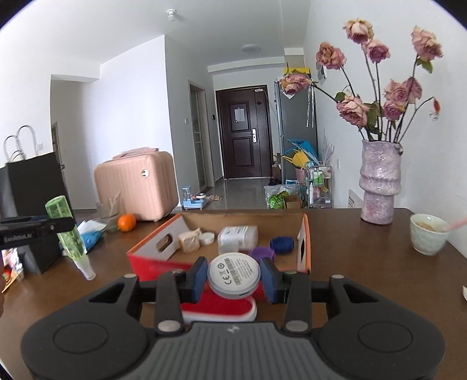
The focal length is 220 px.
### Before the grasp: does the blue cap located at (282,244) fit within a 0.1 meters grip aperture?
yes

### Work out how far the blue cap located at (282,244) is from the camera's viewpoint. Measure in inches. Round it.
18 inches

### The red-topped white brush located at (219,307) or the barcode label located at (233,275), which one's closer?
the barcode label

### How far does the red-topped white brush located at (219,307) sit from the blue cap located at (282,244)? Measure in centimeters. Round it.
22 centimeters

